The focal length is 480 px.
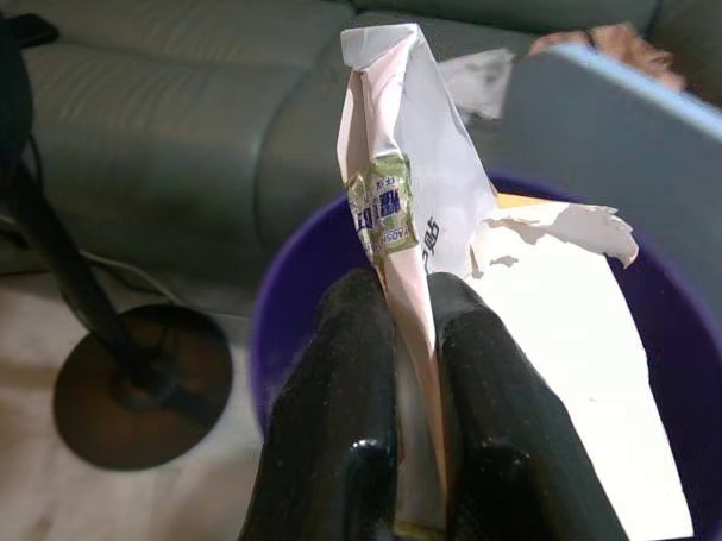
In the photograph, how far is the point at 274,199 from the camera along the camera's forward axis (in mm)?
616

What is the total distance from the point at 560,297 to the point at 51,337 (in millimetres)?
1012

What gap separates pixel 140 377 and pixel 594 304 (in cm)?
82.1

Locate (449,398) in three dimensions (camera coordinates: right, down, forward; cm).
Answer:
(1.2, 1.7, 6.5)

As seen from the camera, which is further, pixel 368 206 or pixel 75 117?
pixel 75 117

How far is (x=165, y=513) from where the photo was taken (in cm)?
78.4

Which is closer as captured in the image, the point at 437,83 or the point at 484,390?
the point at 484,390

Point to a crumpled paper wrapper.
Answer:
(425, 213)

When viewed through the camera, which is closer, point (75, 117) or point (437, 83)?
point (437, 83)

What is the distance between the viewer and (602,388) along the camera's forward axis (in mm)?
143

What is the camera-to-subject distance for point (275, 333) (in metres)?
0.297

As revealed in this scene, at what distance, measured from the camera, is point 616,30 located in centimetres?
79.5

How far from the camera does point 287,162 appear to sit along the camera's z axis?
0.604 m

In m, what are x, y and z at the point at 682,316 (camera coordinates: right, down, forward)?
(0.204, 0.029, 0.306)

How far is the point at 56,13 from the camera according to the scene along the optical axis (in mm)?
820

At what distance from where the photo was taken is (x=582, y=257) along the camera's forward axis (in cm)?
17.2

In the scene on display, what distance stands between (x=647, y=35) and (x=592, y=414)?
3.108 ft

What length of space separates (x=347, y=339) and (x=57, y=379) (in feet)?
3.218
